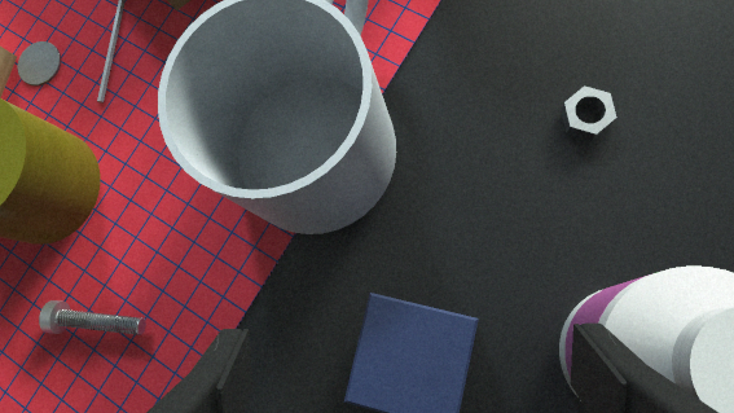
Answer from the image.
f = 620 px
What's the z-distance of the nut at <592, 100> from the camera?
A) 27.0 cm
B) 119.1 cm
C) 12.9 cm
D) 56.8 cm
A)
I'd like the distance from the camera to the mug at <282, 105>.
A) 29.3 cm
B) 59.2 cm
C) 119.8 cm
A)
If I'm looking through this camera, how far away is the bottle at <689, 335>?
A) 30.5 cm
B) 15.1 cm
B)
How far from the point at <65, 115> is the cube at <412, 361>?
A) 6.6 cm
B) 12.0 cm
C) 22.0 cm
C)
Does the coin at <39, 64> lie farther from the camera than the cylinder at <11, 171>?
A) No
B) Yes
B)
